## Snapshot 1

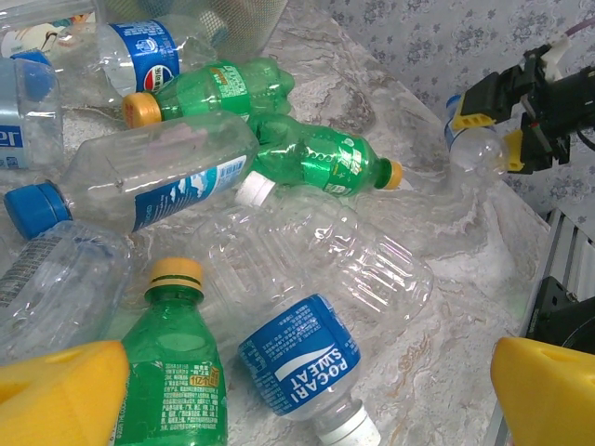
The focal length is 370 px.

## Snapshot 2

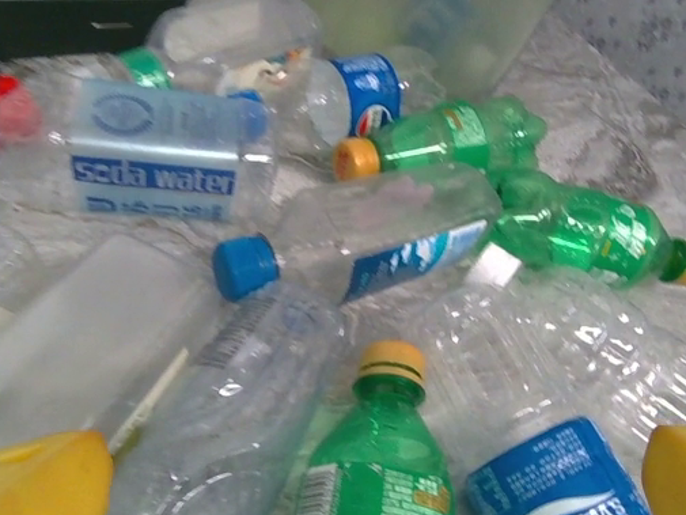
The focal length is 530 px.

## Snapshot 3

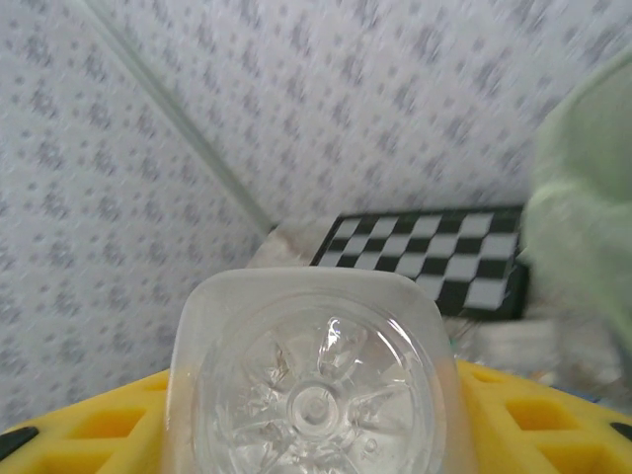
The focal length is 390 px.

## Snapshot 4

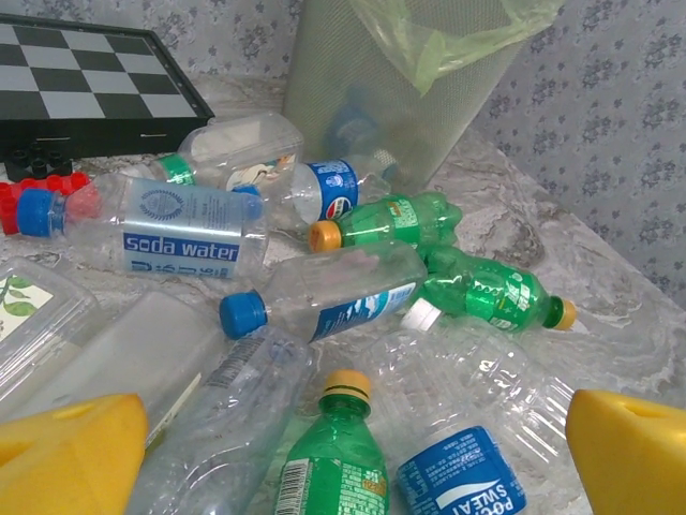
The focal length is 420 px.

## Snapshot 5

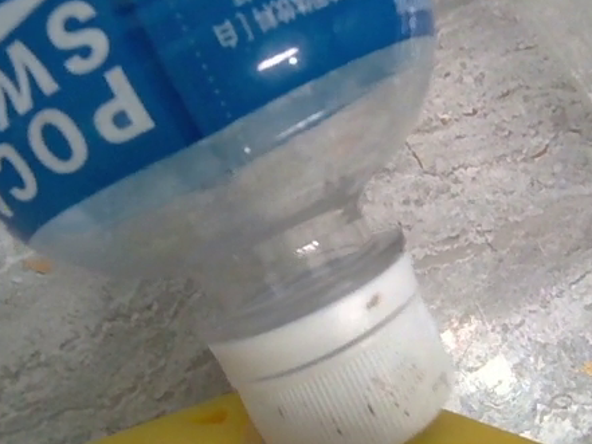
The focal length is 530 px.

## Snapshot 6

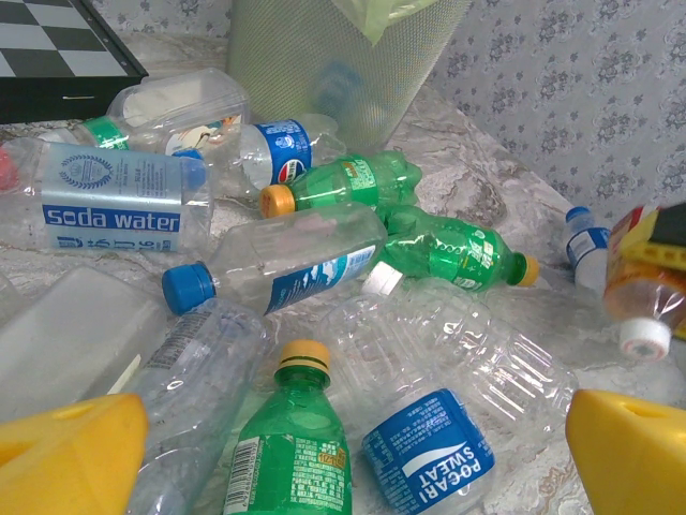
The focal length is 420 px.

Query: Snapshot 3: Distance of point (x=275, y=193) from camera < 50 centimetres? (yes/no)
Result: No.
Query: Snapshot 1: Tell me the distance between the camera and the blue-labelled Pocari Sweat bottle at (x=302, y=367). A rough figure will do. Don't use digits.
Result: Nineteen centimetres.
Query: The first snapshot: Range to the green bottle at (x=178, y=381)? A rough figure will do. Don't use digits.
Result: Sixteen centimetres.
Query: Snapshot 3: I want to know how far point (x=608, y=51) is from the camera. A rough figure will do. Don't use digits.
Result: Thirty-nine centimetres.
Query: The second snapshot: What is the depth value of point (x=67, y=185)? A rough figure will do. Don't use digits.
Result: Twenty-six centimetres.
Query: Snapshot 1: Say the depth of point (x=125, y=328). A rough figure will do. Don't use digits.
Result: Twenty-two centimetres.
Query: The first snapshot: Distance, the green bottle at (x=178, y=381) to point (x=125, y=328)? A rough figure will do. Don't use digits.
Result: Eight centimetres.
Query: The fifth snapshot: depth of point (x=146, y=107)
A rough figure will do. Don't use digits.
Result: Five centimetres.
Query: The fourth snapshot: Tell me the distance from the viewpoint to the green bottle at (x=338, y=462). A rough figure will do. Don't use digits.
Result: Twenty-one centimetres.
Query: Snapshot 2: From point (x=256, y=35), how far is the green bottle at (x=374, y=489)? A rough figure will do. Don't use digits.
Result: Twenty-nine centimetres.
